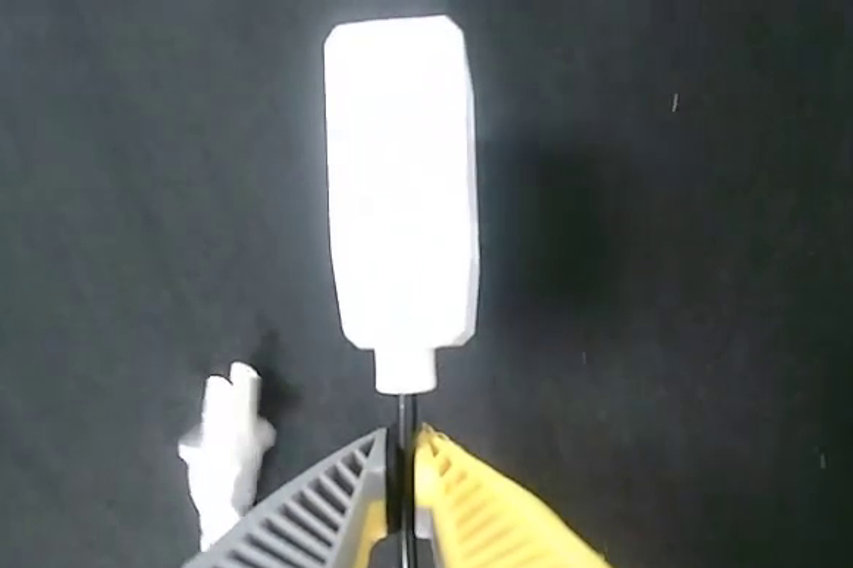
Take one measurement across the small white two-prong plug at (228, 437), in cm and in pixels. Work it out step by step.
Real span ≈ 3.7 cm
Edge pixels: (200, 519), (252, 368)
Span in pixels = √((252 - 200)² + (519 - 368)²) = 160 px
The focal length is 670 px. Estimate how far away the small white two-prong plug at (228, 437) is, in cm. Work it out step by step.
Distance from the camera = focal length · real span / span in pixels = 670 · 3.7 / 160 = 15.5 cm
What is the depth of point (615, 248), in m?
0.146
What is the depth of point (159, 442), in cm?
16.7
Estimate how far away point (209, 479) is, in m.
0.150
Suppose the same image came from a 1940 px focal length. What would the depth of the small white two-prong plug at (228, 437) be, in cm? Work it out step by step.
Distance from the camera = focal length · real span / span in pixels = 1940 · 3.7 / 160 = 44.9 cm
